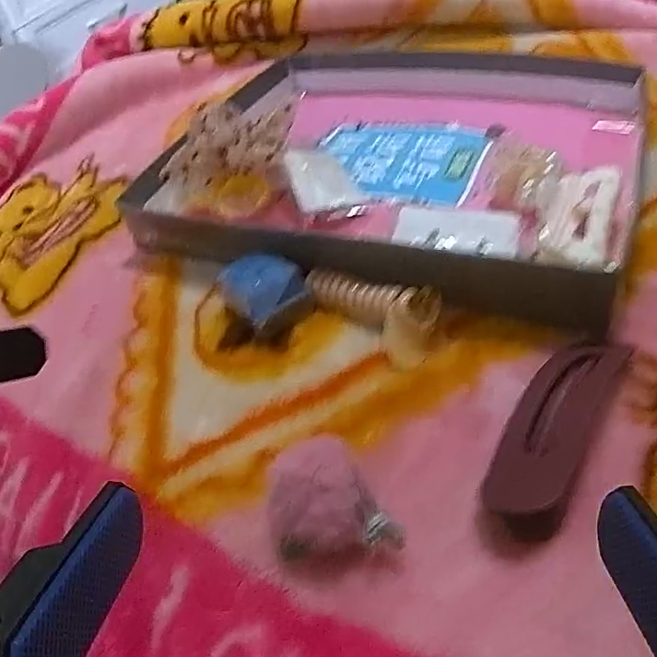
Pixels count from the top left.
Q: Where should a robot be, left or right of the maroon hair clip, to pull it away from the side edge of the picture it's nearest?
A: left
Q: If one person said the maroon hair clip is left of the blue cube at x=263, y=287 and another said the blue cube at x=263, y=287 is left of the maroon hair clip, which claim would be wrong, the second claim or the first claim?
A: the first claim
